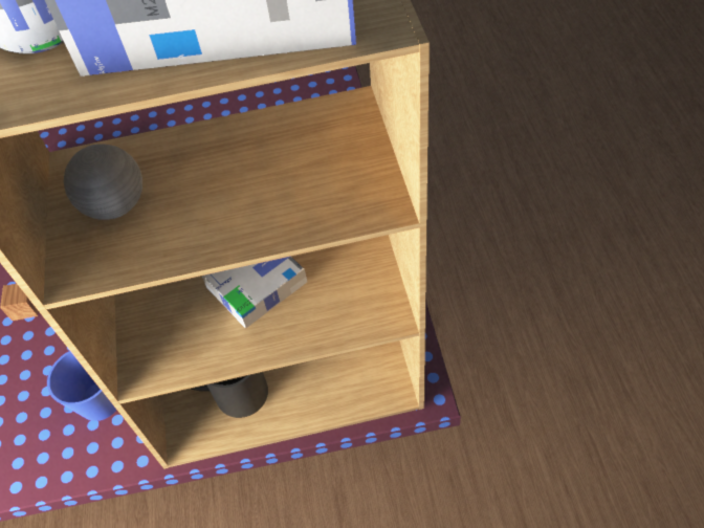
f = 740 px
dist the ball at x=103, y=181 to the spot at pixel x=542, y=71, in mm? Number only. 2079
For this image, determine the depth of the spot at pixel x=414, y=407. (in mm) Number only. 951
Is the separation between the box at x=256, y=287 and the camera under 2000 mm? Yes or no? Yes.
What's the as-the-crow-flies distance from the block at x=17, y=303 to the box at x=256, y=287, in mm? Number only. 446
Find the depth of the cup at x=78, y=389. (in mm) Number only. 989
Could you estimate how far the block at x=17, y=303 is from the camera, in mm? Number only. 1053
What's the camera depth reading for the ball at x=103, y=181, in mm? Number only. 621
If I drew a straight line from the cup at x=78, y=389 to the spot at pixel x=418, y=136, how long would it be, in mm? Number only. 655
